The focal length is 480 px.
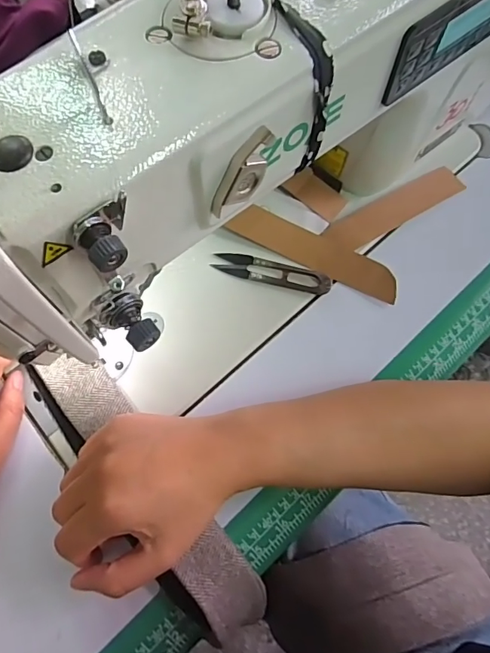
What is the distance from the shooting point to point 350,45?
21.5cm

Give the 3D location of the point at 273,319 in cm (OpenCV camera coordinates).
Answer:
(2.3, -0.7, 39.7)

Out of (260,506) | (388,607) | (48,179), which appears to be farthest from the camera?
(388,607)

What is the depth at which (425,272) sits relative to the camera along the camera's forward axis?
0.507m

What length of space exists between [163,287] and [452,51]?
26.8 cm

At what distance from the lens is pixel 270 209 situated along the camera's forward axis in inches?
16.52

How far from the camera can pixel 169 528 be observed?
30.1 centimetres

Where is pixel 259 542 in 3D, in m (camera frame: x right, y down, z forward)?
(0.009, 0.151, 0.355)

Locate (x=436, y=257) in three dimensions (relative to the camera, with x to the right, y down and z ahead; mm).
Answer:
(197, -73, 497)

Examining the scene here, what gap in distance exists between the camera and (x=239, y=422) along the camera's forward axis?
326 mm

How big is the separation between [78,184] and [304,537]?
42.2 centimetres

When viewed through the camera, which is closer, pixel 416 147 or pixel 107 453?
pixel 107 453

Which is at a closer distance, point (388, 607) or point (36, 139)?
point (36, 139)

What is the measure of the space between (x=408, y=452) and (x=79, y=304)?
23.1 centimetres

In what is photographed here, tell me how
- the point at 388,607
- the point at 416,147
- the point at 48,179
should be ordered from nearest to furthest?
the point at 48,179 < the point at 416,147 < the point at 388,607

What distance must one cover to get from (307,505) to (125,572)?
0.139 m

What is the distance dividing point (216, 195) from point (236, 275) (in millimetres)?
172

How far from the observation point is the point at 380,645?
0.460 m

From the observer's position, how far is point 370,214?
415 mm

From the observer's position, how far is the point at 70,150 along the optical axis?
0.619 ft

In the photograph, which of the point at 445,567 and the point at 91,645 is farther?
the point at 445,567

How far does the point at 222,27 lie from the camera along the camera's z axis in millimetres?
208

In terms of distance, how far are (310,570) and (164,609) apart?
0.196 m
